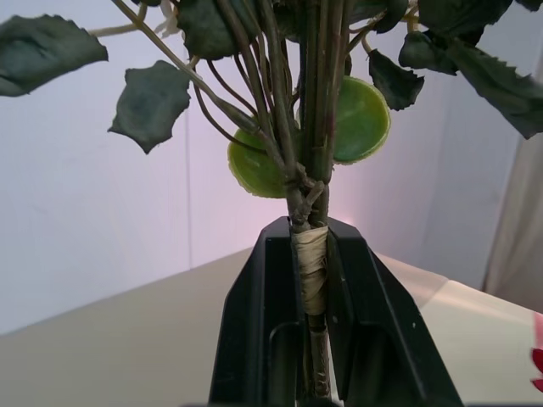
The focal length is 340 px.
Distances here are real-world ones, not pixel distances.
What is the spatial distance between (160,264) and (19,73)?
622mm

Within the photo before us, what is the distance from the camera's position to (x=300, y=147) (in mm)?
81

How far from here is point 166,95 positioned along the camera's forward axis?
0.09 metres

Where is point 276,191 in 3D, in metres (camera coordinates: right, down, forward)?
(0.001, -0.004, 0.092)

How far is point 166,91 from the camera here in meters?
0.09

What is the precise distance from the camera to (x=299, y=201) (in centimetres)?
8.4

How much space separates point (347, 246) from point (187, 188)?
0.62m

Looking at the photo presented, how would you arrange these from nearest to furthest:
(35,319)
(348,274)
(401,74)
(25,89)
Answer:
(348,274) < (25,89) < (401,74) < (35,319)

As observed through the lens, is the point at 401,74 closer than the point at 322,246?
No

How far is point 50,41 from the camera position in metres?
0.09

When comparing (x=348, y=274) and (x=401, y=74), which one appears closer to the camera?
(x=348, y=274)

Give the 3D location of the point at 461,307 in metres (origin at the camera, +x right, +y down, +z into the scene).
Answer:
(0.369, 0.201, 0.649)

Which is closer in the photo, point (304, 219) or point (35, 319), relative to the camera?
point (304, 219)

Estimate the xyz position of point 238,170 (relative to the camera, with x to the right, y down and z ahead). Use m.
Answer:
(-0.010, -0.010, 0.094)

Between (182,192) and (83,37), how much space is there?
1.936 feet

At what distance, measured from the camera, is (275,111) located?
0.259 ft

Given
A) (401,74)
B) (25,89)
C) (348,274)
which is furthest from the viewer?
(401,74)

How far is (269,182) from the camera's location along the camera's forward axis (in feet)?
0.30

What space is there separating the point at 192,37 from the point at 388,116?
5.7cm

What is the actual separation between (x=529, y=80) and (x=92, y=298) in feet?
2.15

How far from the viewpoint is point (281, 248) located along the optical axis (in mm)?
76

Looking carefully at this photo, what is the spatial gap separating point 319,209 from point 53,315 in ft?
2.02

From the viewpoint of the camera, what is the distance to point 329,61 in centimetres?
7.6
